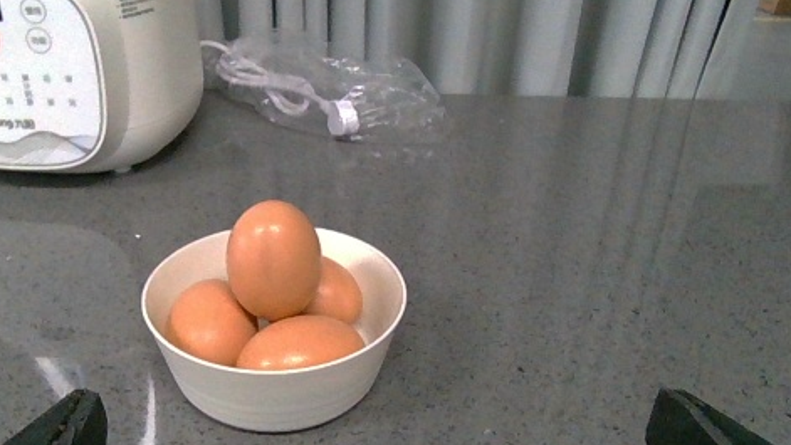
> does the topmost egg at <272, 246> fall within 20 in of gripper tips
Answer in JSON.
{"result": true}
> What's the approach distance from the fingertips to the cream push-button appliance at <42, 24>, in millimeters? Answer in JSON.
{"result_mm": 374}
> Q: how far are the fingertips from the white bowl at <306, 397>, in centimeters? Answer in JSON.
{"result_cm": 17.3}
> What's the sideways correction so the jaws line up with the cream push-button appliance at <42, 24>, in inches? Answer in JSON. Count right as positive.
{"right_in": -7.2}
